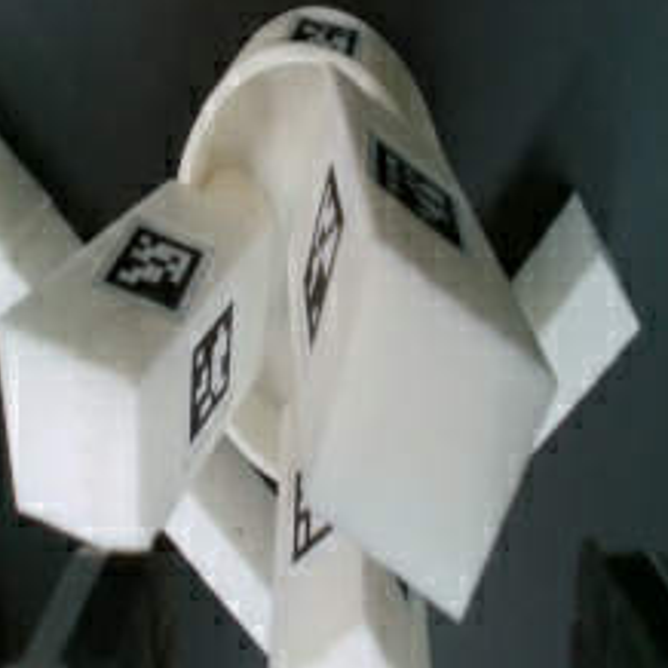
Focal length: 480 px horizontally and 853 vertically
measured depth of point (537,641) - 23.6 centimeters
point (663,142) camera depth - 16.2 centimeters
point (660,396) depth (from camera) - 18.8 centimeters
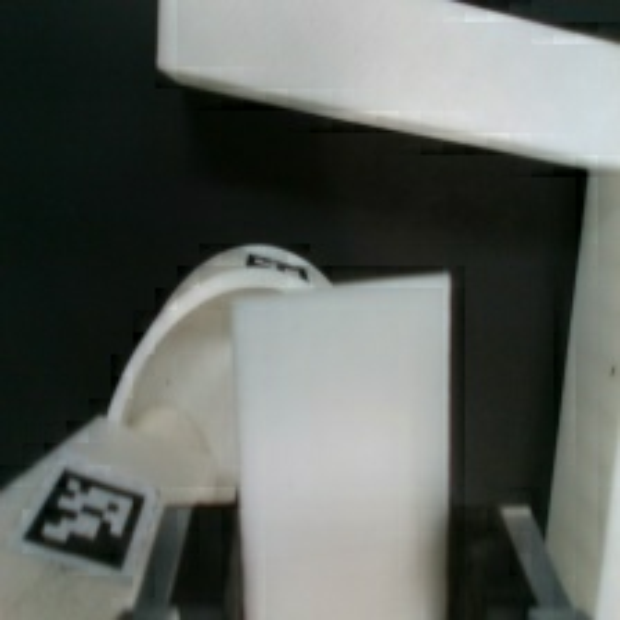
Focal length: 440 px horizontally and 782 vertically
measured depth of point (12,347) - 15.5 centimeters
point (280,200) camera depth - 15.8 centimeters
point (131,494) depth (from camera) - 11.7 centimeters
